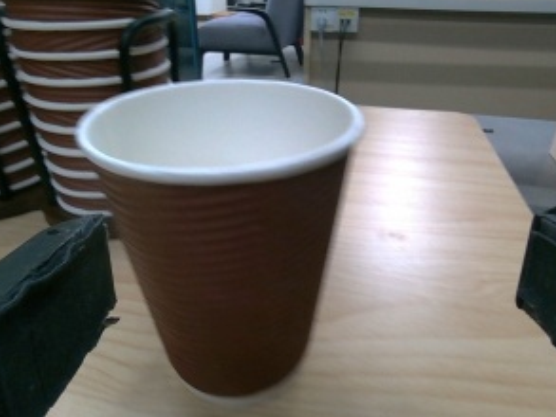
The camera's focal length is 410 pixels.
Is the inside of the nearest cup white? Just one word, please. Yes
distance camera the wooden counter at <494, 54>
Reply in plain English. In this image, the depth of the wooden counter at <494, 54> is roughly 1469 millimetres.
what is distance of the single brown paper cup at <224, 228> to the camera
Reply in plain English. As far as I can tell, the single brown paper cup at <224, 228> is 108 millimetres from the camera.
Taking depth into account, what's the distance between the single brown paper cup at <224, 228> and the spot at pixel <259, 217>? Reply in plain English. The Euclidean distance from the single brown paper cup at <224, 228> to the spot at pixel <259, 217> measures 9 millimetres.
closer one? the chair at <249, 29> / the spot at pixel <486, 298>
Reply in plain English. Of the chair at <249, 29> and the spot at pixel <486, 298>, the one in front from the camera's view is the spot at pixel <486, 298>.
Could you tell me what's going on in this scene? A brown cup with a white rim stands on a light wood-grain surface, between the dark jaws of a gripper. Behind it on the left are stacks of similar cups in a dark holder. Further back there is a grey seat and a wall with sockets.
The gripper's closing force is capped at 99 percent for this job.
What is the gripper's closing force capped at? 99 percent
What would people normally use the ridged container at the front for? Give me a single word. Drinking
